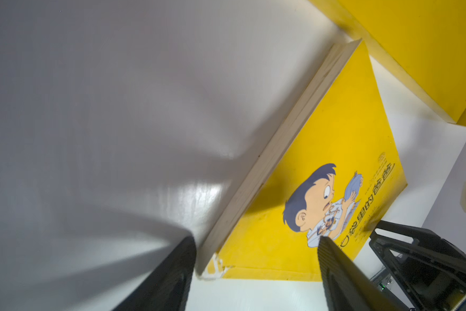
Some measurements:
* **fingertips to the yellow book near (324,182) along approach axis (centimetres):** 4
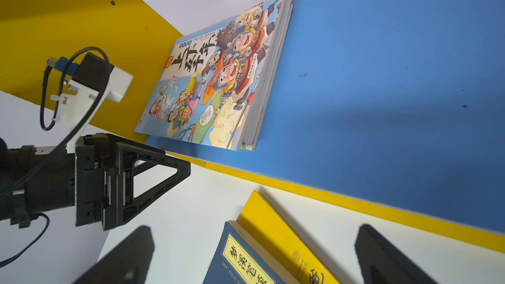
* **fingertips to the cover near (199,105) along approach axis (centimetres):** 17
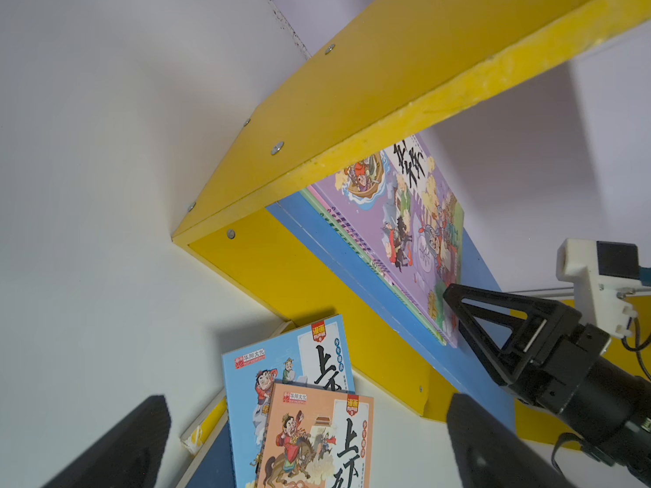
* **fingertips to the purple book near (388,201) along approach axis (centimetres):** 17
